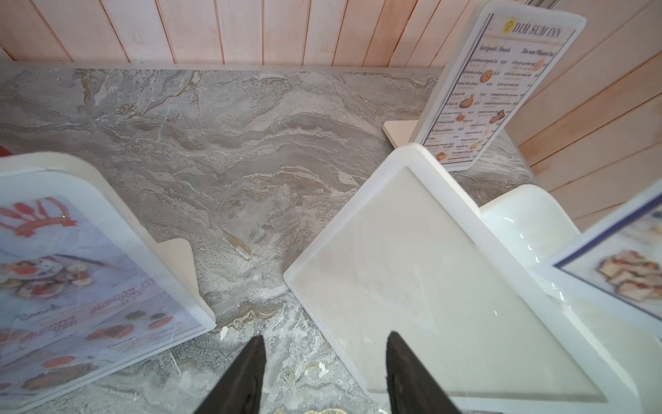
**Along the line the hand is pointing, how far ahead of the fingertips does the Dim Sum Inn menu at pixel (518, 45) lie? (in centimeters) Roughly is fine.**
25 centimeters

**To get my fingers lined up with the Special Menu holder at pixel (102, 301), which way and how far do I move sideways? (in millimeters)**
left: 131 millimeters

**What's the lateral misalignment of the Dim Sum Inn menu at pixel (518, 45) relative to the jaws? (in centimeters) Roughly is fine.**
right: 22 centimeters

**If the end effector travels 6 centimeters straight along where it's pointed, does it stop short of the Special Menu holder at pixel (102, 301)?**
no

